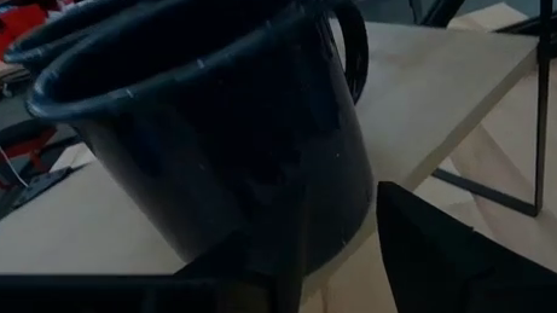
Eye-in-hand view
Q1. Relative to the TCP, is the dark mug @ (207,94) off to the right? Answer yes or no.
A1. no

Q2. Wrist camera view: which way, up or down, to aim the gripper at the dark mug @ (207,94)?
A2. up

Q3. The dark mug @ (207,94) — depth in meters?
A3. 0.093 m

